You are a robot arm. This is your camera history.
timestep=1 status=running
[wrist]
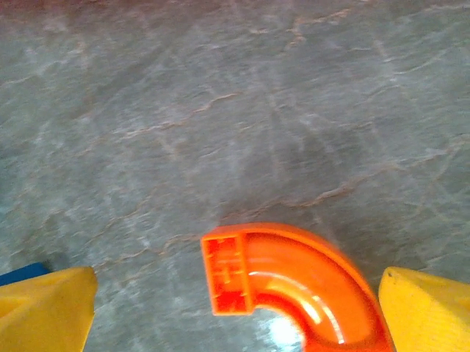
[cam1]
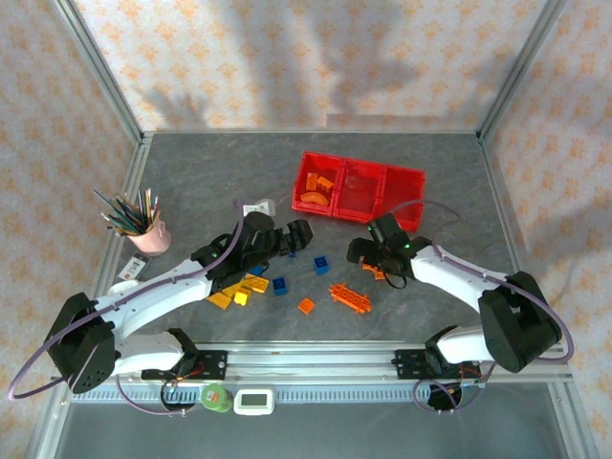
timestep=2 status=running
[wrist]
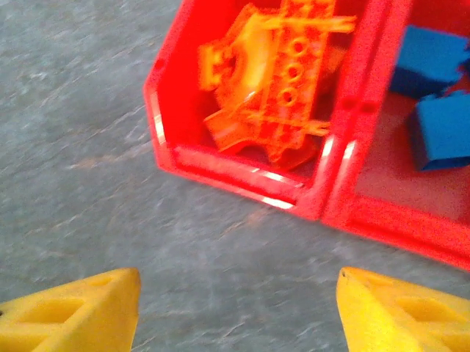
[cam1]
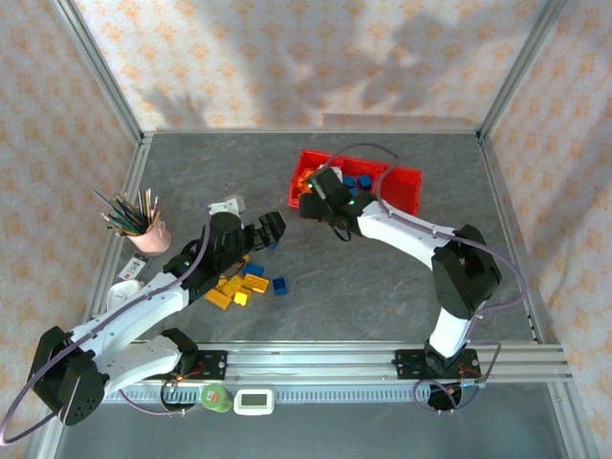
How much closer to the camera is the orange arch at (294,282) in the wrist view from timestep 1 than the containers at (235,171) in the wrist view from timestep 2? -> 3.2 in
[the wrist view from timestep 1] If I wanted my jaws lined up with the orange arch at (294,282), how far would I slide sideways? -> right by 0.8 in
